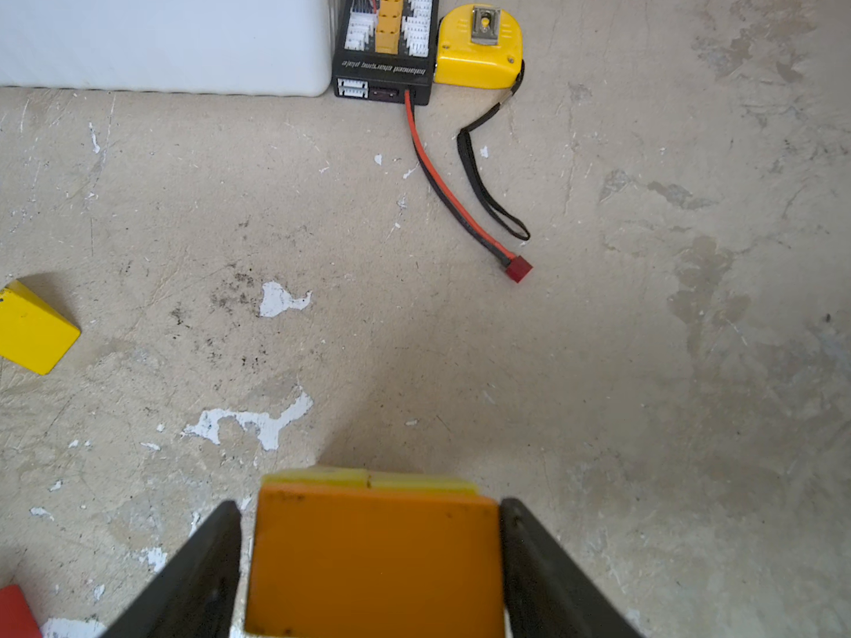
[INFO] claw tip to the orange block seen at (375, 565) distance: 0.9cm.
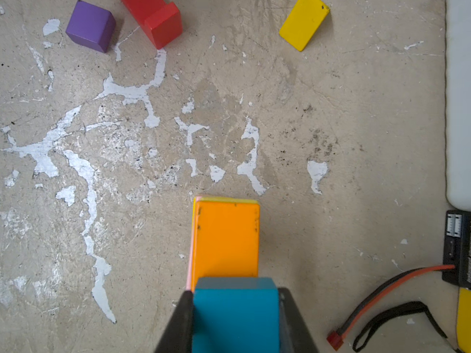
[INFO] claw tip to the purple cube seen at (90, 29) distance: 22.9cm.
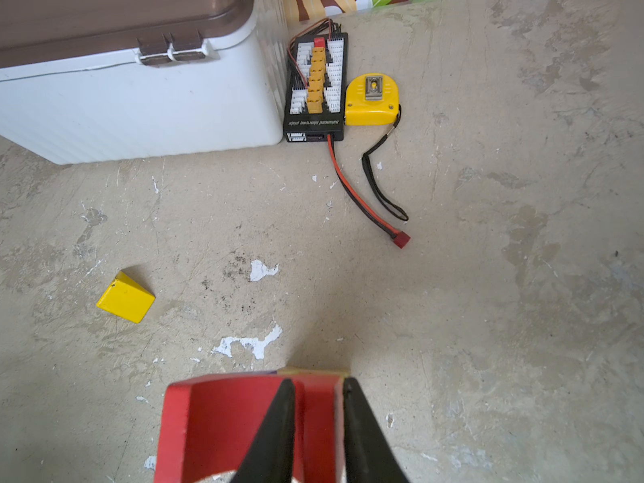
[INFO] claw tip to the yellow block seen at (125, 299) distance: 25.9cm.
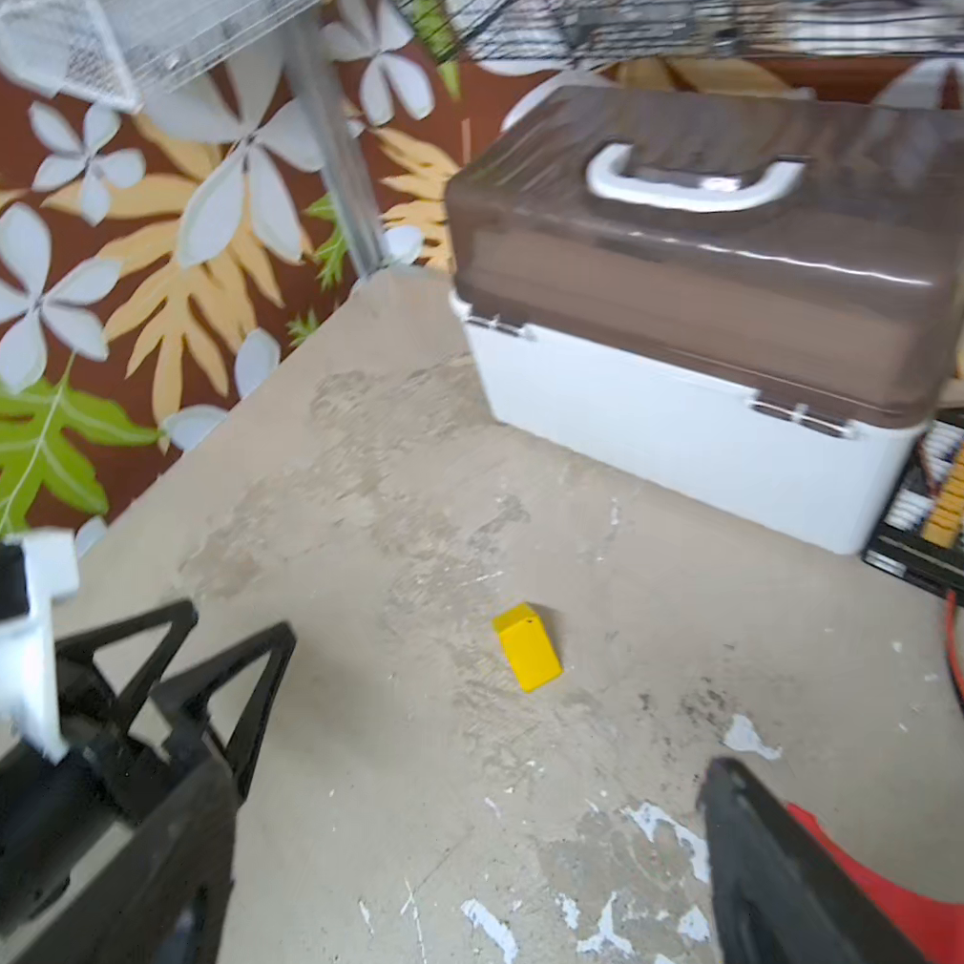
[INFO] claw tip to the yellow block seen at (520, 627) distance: 34.7cm.
